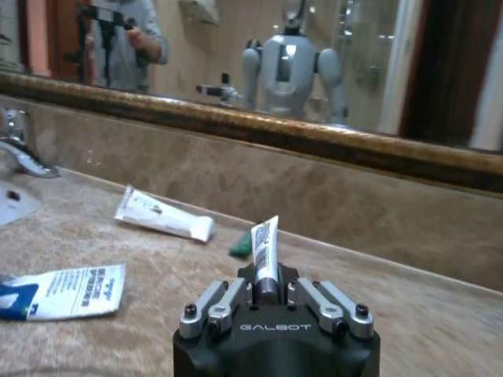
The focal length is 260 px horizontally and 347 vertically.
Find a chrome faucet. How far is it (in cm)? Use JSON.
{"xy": [12, 118], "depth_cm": 59.0}
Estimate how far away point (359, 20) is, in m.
2.103
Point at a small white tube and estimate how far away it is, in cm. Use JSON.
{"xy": [138, 208], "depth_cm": 45.8}
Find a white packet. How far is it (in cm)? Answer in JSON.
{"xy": [89, 290], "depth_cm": 28.2}
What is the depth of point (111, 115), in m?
0.636
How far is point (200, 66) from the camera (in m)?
2.595
